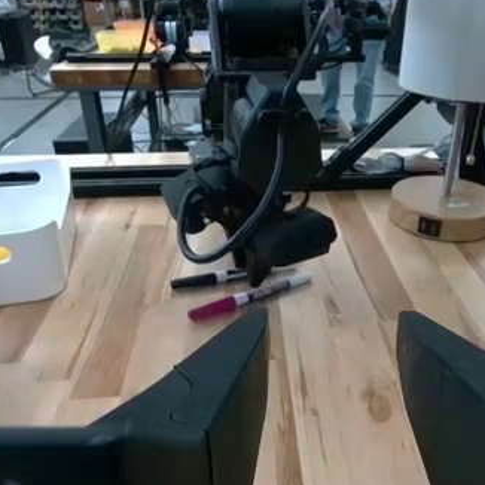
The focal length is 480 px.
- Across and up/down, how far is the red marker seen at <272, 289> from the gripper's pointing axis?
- 37 mm left and 150 mm down.
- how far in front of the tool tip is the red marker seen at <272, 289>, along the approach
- 353 mm.
